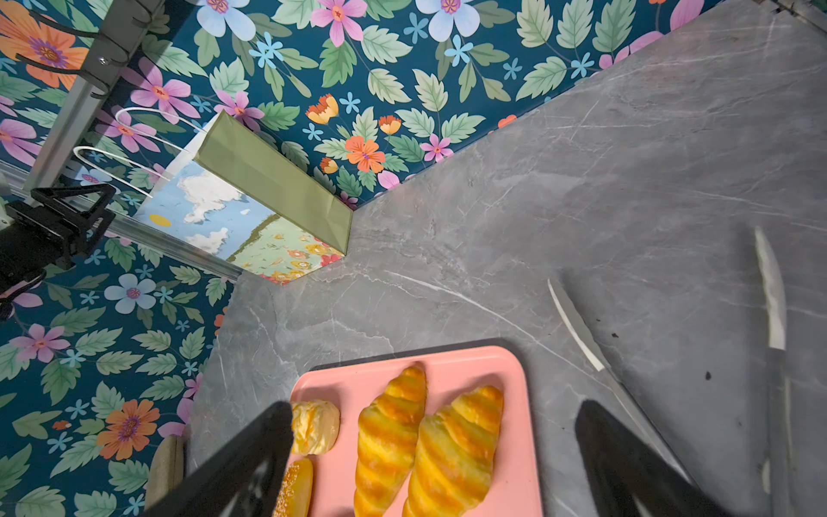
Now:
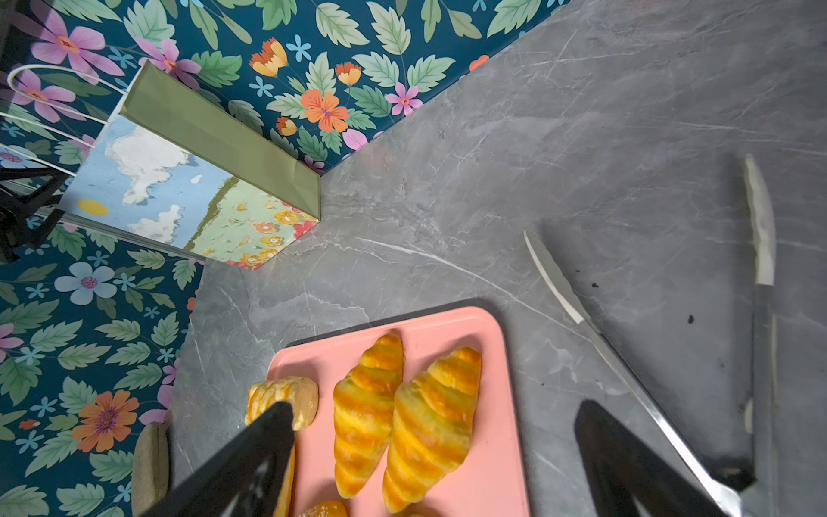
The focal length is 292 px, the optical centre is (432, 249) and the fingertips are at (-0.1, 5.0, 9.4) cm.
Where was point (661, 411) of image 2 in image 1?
[679, 463]
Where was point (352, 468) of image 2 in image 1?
[372, 496]
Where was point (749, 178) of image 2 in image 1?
[759, 249]
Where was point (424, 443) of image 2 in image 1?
[447, 476]
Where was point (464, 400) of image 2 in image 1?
[486, 437]
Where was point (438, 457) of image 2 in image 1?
[460, 492]
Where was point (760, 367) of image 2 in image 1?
[776, 428]
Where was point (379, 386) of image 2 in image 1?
[403, 416]
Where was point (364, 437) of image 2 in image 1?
[386, 465]
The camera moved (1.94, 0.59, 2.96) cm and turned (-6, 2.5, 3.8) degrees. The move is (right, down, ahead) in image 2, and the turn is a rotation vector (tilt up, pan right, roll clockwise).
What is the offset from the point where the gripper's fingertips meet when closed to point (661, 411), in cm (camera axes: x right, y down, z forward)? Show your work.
In image 1: (679, 463)
Lens distortion: small, but non-square pixels can throw off triangulation
Depth ≈ 19.6 cm
Right of the camera ≈ 15.4 cm
Down from the camera ≈ 10.3 cm
From the fingertips = (right, down, depth) - fingertips = (15.4, 10.3, 19.6) - (-0.1, 5.0, 9.4) = (15.5, 5.3, 10.2) cm
Is that point where the fingertips would close? no
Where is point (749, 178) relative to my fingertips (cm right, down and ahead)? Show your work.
In image 1: (759, 249)
Lens distortion: small, but non-square pixels can throw off triangulation
Depth ≈ 19.7 cm
Right of the camera ≈ 21.5 cm
Down from the camera ≈ -4.5 cm
From the fingertips = (right, down, depth) - fingertips = (21.5, -4.5, 19.7) - (-0.1, 5.0, 9.4) = (21.6, -9.5, 10.3) cm
Is that point where the fingertips would close? no
